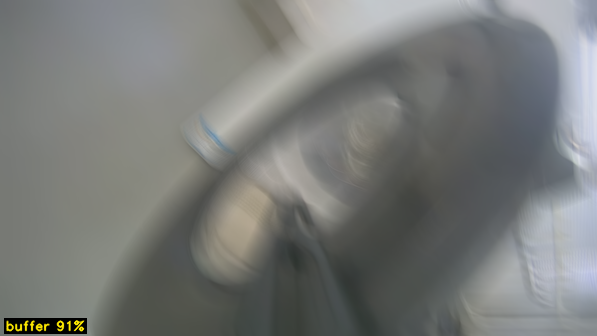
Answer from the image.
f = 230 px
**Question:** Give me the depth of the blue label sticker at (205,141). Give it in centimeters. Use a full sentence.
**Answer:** The z-distance from the camera to the blue label sticker at (205,141) is 59.1 centimeters.

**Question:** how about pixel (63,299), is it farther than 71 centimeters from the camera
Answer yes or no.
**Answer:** no

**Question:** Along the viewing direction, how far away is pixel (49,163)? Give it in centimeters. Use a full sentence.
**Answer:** The range from the camera to pixel (49,163) is 42.3 centimeters.

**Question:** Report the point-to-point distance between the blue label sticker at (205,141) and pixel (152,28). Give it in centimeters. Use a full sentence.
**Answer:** The straight-line distance between the blue label sticker at (205,141) and pixel (152,28) is 44.6 centimeters.

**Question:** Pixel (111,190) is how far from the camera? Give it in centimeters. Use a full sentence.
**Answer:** The camera is separated from pixel (111,190) by 48.8 centimeters.

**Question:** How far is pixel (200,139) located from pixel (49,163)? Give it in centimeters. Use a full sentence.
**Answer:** A straight line from pixel (200,139) to pixel (49,163) would be 29.5 centimeters long.

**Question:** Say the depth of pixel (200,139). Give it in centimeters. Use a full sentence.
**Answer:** The depth of pixel (200,139) is 59.3 centimeters.

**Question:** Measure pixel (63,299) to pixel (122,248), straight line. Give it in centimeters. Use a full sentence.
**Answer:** The Euclidean distance from pixel (63,299) to pixel (122,248) measures 12.0 centimeters.

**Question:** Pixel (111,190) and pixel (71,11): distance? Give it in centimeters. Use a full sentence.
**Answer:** From pixel (111,190) to pixel (71,11) it is 47.6 centimeters.

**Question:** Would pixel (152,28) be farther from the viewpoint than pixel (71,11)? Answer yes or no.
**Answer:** yes

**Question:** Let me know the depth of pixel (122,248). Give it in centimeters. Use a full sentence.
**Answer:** Pixel (122,248) lies at roughly 46.8 centimeters from the camera.

